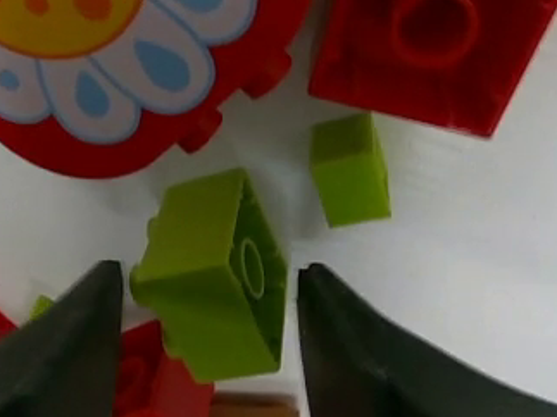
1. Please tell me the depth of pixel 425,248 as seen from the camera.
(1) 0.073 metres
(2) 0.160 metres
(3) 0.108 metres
2
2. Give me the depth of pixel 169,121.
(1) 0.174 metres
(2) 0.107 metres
2
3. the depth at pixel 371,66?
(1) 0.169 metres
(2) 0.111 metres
2
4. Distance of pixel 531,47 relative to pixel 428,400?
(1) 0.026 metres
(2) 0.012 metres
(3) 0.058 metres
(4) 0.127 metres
3
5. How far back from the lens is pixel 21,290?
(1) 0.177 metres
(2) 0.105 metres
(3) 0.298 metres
1
